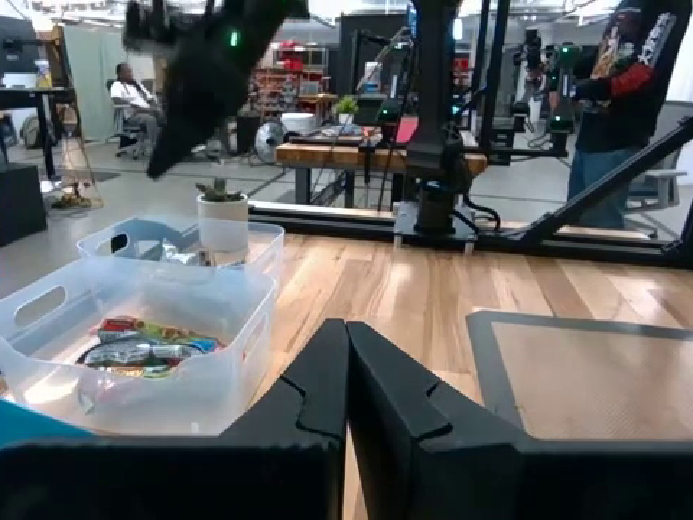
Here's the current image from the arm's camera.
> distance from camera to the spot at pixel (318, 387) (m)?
Approximately 0.07m.
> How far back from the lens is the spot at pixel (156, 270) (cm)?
The spot at pixel (156, 270) sits about 44cm away.
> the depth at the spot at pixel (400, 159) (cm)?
It's roughly 171cm from the lens.
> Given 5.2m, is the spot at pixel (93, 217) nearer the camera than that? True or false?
true
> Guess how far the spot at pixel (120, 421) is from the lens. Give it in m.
0.32m or so.
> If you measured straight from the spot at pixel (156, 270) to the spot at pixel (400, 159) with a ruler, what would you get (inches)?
Approximately 54in.
